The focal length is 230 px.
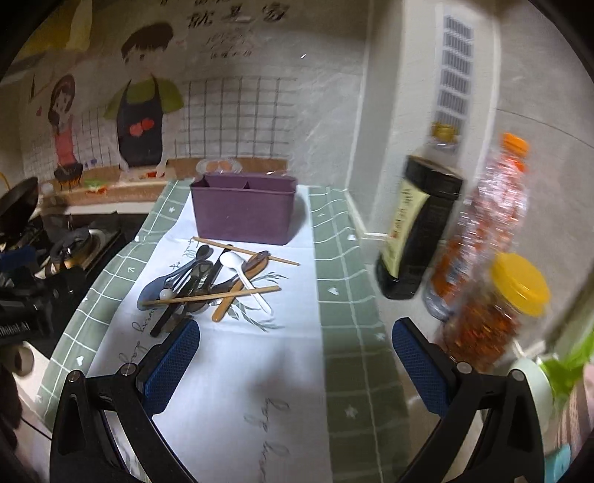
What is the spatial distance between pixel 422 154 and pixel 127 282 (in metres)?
0.49

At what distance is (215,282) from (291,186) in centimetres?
20.7

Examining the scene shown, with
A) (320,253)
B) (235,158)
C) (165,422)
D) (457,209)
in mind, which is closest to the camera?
(165,422)

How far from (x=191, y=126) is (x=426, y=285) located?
0.59 metres

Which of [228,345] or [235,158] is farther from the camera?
[235,158]

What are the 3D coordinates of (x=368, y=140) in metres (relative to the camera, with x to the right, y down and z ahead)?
(0.137, -0.214, 0.385)

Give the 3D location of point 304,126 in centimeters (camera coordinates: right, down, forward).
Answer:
(1.9, -27.6, 44.7)

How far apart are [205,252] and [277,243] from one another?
0.13 metres

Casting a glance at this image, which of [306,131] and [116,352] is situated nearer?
[116,352]

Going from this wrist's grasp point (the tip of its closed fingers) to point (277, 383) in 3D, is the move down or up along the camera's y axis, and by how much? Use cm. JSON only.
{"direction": "down", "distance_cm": 10.5}

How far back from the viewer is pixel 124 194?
1.680 feet

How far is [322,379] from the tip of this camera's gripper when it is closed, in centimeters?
14.4

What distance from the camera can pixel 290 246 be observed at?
422 millimetres

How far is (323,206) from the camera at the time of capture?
48.9cm

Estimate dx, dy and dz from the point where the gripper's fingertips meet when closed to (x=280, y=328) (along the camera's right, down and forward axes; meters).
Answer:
(-0.021, 0.059, 0.149)

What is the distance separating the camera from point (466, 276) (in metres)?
0.24

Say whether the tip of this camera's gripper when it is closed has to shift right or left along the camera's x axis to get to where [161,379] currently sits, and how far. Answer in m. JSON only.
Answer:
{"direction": "left", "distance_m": 0.052}

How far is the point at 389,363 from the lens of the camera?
0.23 metres

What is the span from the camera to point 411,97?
24.1cm

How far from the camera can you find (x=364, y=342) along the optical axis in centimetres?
26.0

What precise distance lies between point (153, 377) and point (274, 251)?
0.35 metres

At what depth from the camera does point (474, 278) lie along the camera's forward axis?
0.723 feet

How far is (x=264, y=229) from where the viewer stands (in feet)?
1.31

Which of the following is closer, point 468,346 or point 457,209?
point 468,346

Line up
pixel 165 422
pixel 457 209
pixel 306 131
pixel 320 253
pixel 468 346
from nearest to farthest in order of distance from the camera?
pixel 165 422
pixel 468 346
pixel 457 209
pixel 320 253
pixel 306 131

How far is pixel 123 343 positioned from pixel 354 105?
0.60 meters

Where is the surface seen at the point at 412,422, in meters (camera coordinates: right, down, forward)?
(0.130, 0.190, 0.177)
